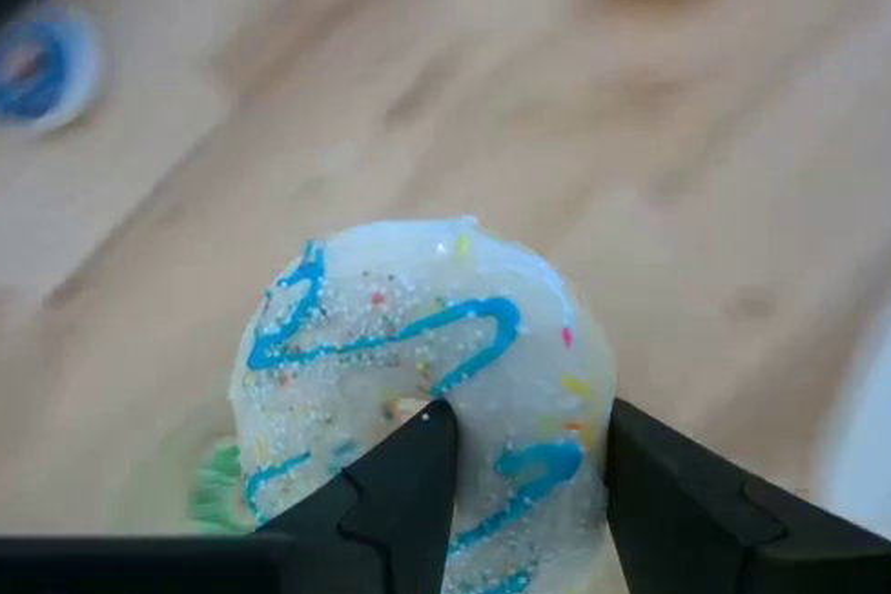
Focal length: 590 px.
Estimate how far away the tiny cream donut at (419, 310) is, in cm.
10.3
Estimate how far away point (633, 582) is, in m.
0.089
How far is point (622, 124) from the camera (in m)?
0.230
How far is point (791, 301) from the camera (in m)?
0.228
